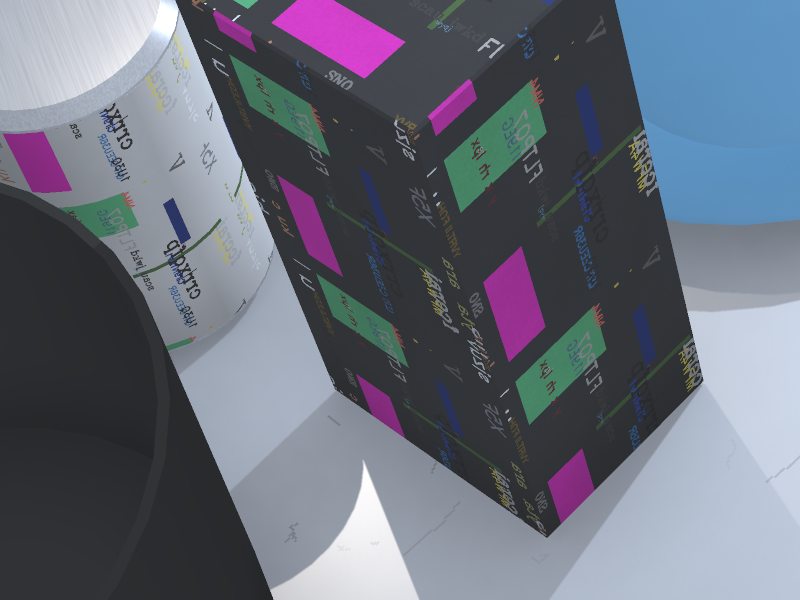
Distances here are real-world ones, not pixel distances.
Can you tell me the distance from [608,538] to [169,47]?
17.9cm

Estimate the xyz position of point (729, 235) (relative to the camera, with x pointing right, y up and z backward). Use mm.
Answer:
(96, 19, -785)

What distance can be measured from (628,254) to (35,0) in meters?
0.184

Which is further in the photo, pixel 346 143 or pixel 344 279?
pixel 344 279

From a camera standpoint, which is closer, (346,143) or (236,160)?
(346,143)

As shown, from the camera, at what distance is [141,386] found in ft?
2.416

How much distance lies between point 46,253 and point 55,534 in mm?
97

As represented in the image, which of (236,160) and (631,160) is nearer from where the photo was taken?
(631,160)

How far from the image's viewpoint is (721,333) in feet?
2.506

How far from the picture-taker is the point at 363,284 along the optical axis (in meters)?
0.701

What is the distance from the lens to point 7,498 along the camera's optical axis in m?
0.780

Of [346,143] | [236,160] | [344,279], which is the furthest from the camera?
[236,160]

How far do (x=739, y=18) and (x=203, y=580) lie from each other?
27.8cm

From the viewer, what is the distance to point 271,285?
81.3cm

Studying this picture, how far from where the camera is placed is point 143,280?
77.5 centimetres

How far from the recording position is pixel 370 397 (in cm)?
76.2

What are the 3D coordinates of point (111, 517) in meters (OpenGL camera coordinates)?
(-0.082, -0.062, -0.767)

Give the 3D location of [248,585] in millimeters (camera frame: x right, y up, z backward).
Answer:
(-39, -74, -702)

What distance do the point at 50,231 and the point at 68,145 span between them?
0.039 m

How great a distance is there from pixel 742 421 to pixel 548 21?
6.54 inches

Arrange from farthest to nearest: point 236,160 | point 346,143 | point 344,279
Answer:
point 236,160 → point 344,279 → point 346,143

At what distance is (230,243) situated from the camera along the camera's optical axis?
0.787 meters

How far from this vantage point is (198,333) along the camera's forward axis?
0.798 metres
